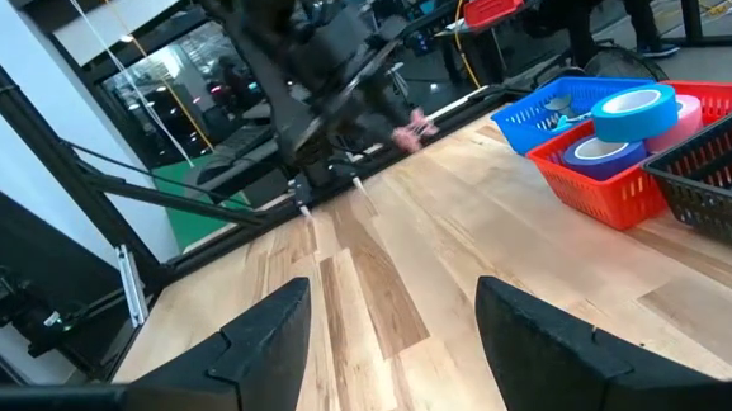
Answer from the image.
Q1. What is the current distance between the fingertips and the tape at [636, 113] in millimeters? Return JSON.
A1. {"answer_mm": 323}

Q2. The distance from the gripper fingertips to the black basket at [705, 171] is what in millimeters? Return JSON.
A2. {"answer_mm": 316}

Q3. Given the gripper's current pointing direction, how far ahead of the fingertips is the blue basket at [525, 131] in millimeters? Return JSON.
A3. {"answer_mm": 392}

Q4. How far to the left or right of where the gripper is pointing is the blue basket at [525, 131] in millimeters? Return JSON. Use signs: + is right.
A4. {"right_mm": 183}

